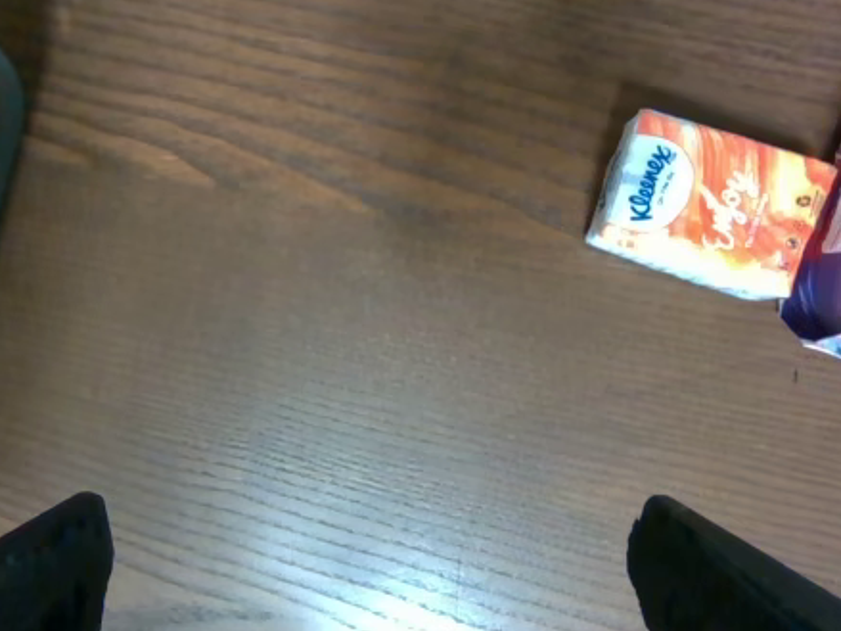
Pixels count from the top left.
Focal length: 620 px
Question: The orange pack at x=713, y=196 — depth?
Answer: 9.0 in

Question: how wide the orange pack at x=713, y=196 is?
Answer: 3.0 in

